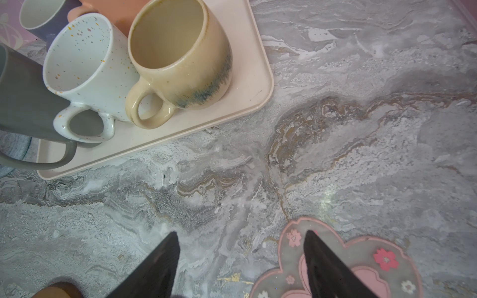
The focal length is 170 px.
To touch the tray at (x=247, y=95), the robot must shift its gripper 1.3 cm right, 4.2 cm up and 16.3 cm forward.
